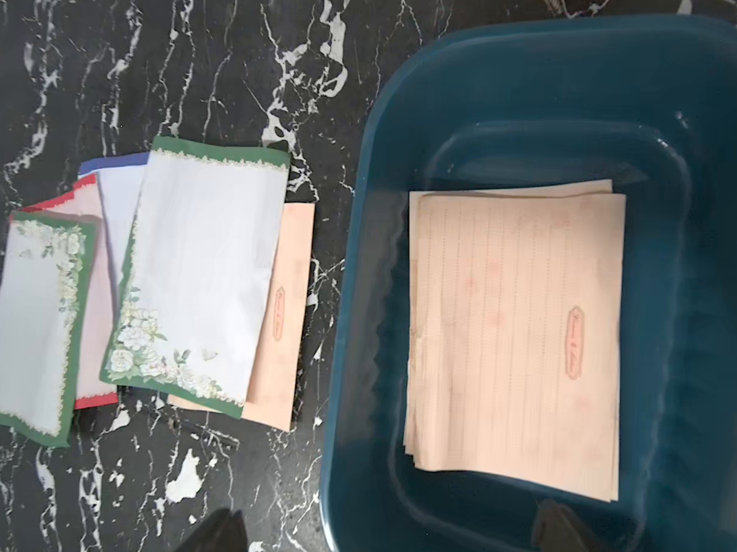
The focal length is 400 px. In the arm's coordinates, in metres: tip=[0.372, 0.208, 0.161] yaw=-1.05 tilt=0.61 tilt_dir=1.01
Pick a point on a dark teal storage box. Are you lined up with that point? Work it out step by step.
Dark teal storage box: pixel (663, 105)
Spot straight below the gripper: (470, 415)
Error right in the image ≈ 0.088 m
Error up in the image ≈ 0.136 m
Image right, in the arm's axes = (cos(yaw), sin(yaw)) = (cos(-1.05), sin(-1.05)) = (0.498, -0.867)
Image up, in the arm's axes = (-sin(yaw), cos(yaw)) = (0.867, 0.498)
Move = error right × image right + error up × image up = 0.088 × (0.498, -0.867) + 0.136 × (0.867, 0.498) = (0.162, -0.009) m
Target = tip + move = (0.372, 0.208) + (0.162, -0.009) = (0.534, 0.199) m
Length of the move = √(0.162² + (-0.009)²) = 0.162 m
Lined up (within 0.02 m)? 0.162 ≥ 0.02, so no
